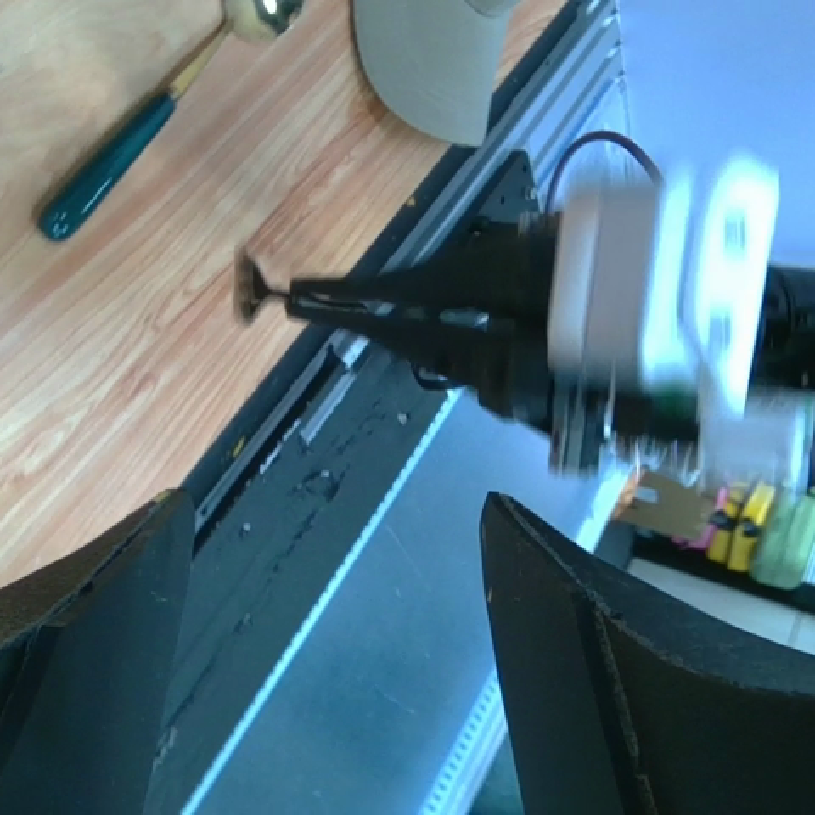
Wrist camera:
Seen from the wrist camera, the spoon is offset from the fingertips by 108 millimeters left.
In the gripper's forward direction, the gap from the tips to the spoon measures 172 millimeters.
